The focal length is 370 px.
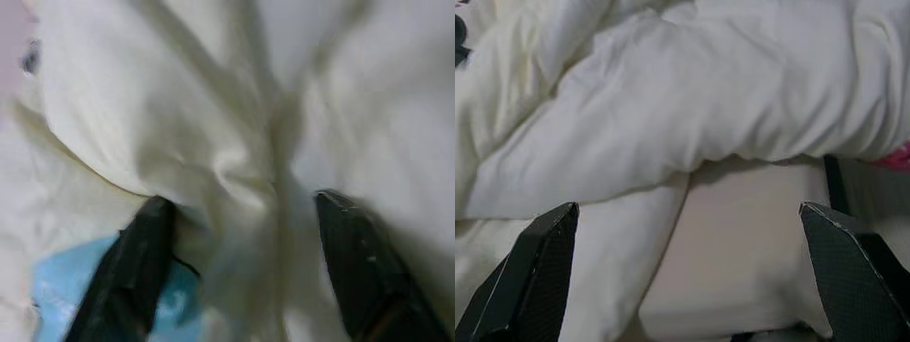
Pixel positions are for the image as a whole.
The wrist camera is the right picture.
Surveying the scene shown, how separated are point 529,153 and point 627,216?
101 millimetres

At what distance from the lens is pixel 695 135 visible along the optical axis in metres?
0.285

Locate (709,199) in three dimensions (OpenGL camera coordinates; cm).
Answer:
(2.2, -2.5, -32.9)

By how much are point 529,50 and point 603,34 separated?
0.225 ft

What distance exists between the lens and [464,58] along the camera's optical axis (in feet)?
1.558

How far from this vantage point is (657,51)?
30.8 centimetres

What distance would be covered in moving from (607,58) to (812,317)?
265 mm

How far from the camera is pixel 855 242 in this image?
8.6cm

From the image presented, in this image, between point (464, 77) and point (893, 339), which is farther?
point (464, 77)

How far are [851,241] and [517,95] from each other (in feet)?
1.056

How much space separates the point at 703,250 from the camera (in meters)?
0.312

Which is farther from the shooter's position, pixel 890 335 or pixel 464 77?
pixel 464 77

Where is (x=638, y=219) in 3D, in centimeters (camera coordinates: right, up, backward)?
(-3.6, -3.9, -29.9)

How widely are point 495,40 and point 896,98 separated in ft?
1.140

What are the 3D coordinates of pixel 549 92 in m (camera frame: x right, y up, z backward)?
(-0.122, 0.071, -0.334)

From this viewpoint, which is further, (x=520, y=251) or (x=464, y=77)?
(x=464, y=77)

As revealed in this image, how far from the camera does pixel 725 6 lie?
339 mm

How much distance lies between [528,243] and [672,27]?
0.273 m

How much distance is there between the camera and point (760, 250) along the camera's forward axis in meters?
0.299

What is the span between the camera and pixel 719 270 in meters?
0.301

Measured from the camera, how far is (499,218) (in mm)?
340
